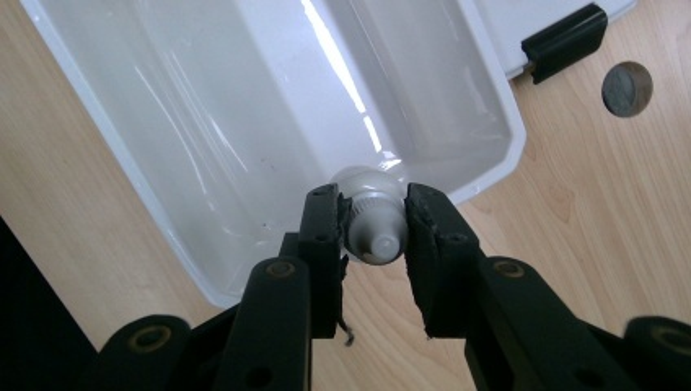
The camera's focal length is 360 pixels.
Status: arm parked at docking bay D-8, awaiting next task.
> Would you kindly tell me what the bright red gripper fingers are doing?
The gripper fingers are black, and they're holding something.
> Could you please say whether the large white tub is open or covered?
The large white tub is open, with no lid on it.
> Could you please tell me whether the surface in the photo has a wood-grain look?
Yes, the surface has a light wood-grain look.
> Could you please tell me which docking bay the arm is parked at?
Docking bay D-8.
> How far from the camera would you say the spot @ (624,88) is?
0.316 metres
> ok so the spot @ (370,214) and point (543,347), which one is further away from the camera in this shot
the spot @ (370,214)
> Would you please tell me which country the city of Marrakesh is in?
Morocco.
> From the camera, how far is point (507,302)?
0.062 metres
